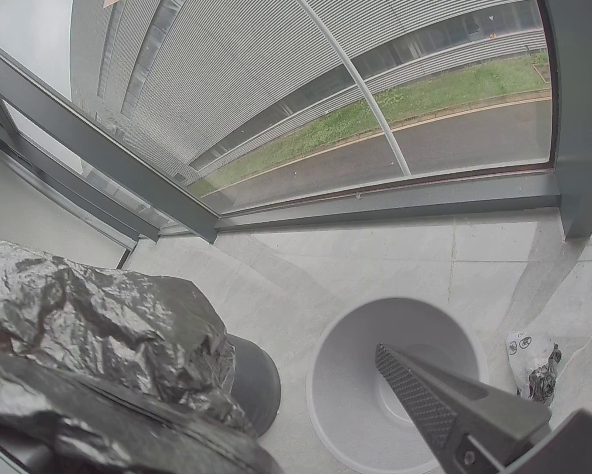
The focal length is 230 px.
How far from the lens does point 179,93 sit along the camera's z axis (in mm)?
521

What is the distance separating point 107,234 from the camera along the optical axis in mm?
2660

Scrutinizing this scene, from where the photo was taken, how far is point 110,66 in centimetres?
44.3

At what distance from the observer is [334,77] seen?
403 millimetres

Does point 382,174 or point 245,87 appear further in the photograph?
point 382,174

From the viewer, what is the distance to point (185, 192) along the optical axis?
103.8 cm

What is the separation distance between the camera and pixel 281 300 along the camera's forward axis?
0.713 metres

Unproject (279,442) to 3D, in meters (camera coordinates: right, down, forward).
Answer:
(-0.026, 0.516, 0.449)

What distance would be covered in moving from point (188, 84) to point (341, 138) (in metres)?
0.430

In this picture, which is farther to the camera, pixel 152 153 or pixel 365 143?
pixel 152 153

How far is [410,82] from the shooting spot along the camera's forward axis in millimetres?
361

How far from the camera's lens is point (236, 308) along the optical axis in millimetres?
823

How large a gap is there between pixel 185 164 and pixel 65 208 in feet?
10.356

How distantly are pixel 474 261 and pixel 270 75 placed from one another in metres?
0.603

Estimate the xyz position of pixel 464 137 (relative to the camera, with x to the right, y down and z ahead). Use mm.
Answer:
(371, -210, 411)

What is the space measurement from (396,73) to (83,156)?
3.912 feet

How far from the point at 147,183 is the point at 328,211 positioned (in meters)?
0.851

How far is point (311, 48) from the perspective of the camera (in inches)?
14.09

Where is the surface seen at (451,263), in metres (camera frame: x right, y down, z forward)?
(0.354, 0.059, 0.466)

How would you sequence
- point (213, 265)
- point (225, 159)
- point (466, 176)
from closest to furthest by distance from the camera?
point (466, 176), point (225, 159), point (213, 265)

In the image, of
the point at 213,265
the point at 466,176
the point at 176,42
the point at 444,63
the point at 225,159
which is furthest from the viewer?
the point at 213,265

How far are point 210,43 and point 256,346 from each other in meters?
0.767

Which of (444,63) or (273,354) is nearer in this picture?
(444,63)
